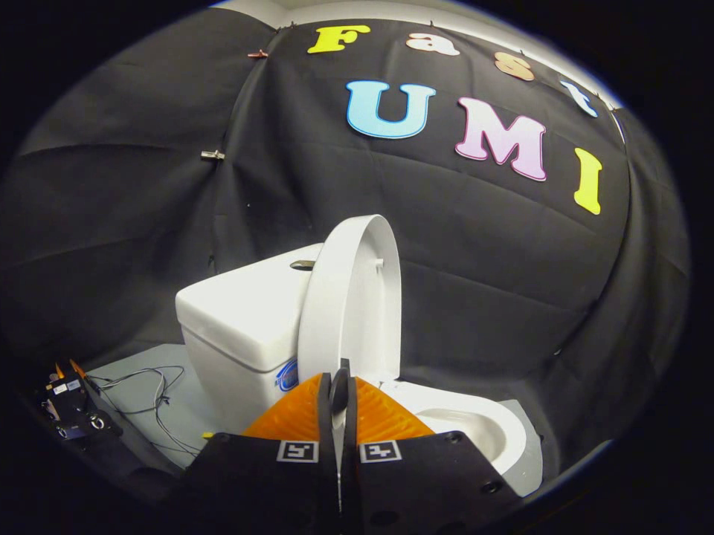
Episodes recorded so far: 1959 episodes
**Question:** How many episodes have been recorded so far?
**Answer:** 1959 episodes

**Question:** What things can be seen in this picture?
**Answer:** Toilet, gripper, black curtain, colourful letters, cables, clips

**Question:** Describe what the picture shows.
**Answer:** A gripper with orange fingers is in front of a white toilet with its lid raised, with a black curtain carrying colourful letters behind it.

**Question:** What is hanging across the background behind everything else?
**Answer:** It is a black cloth curtain.

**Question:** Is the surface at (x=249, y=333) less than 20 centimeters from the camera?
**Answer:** Yes.

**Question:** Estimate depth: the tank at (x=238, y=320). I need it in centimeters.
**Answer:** 15.8 centimeters.

